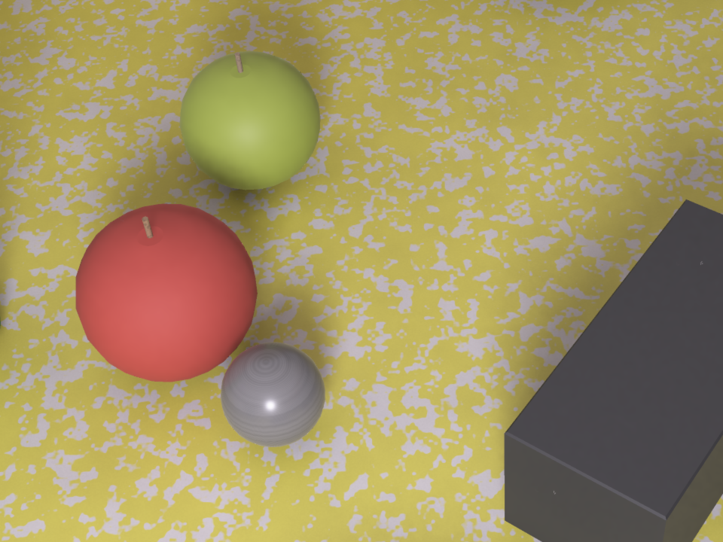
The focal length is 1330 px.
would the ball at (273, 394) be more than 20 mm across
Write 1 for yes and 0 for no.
1

